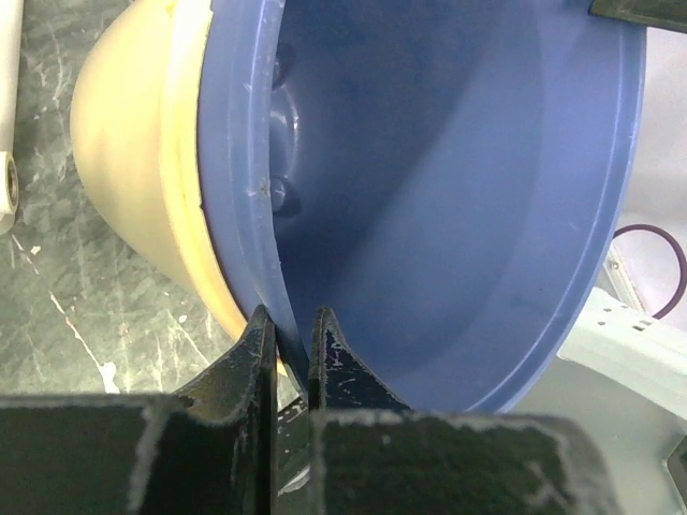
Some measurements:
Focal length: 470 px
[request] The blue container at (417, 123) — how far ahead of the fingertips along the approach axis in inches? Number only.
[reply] 5.9
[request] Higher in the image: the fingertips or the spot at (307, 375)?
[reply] the fingertips
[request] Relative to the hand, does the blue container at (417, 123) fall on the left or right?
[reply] right
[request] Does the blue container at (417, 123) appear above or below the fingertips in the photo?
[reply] above
